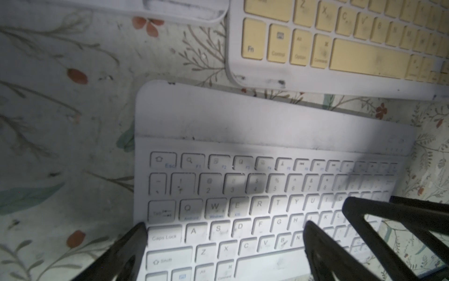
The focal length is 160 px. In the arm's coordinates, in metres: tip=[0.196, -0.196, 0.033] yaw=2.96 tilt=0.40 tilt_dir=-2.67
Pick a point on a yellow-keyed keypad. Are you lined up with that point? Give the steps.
Yellow-keyed keypad: pixel (301, 40)
Going straight down, the gripper lands at: (217, 214)
Gap right in the image: about 0.056 m
Gap up in the image: about 0.106 m
Image right, in the arm's axes = (cos(yaw), sin(yaw)) = (cos(2.96), sin(2.96)) = (-0.984, 0.181)
Image up, in the arm's axes = (-sin(yaw), cos(yaw)) = (-0.181, -0.984)
Move = gap right * image right + gap up * image up = 0.056 * (-0.984, 0.181) + 0.106 * (-0.181, -0.984) = (-0.074, -0.094) m
Goal = tip + move = (0.196, -0.196) + (-0.074, -0.094) = (0.122, -0.290) m
Length of the move = sqrt((-0.074)^2 + (-0.094)^2) = 0.120 m
Lined up (within 0.02 m)? 0.120 >= 0.02, so no
